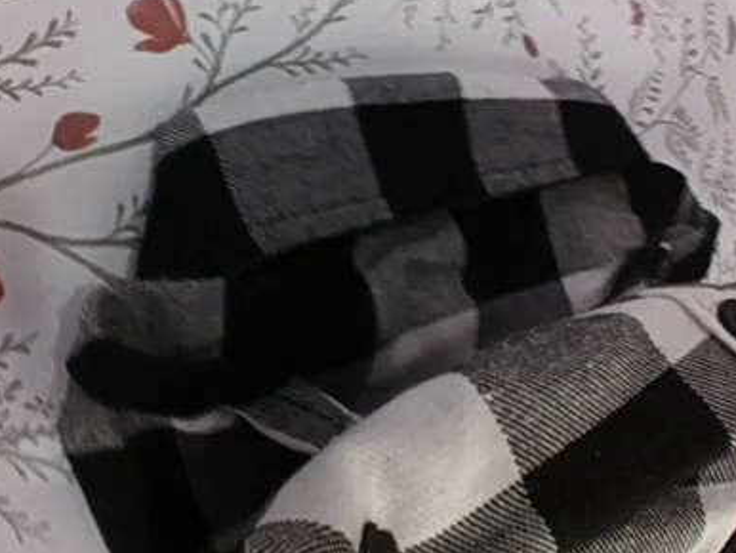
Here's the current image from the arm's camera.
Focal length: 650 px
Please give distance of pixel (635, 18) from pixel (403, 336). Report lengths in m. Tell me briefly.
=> Straight line: 0.194 meters.
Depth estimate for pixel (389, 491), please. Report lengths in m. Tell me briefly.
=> Maybe 0.096 meters.
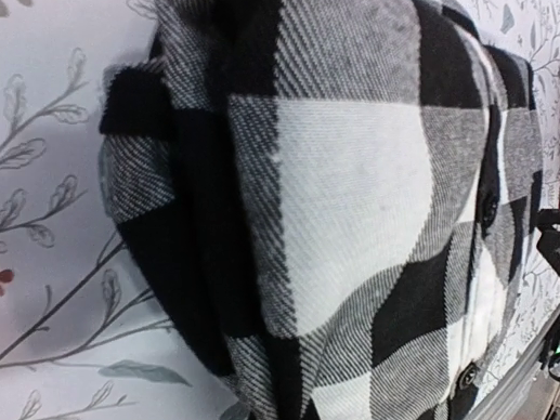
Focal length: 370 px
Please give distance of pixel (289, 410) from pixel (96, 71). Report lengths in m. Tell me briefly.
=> Straight line: 0.101 meters.
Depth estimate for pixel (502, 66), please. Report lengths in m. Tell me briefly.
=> Maybe 0.123 meters.
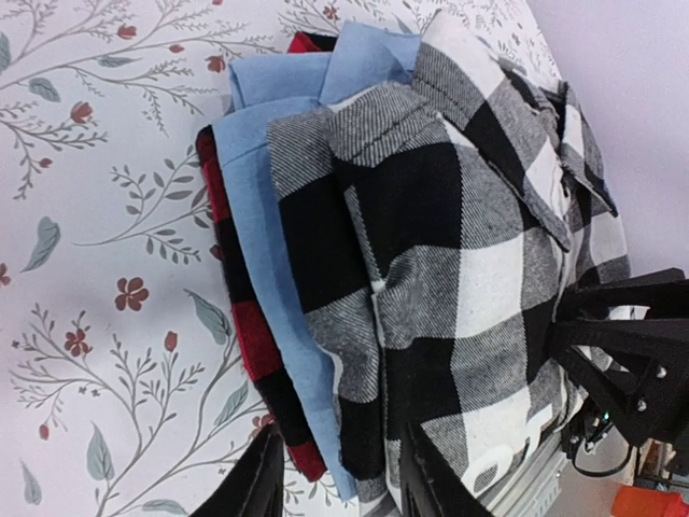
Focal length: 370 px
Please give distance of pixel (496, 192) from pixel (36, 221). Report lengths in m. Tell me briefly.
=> Straight line: 0.196 meters.
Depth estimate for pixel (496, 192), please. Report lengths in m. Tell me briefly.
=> Maybe 0.123 meters.
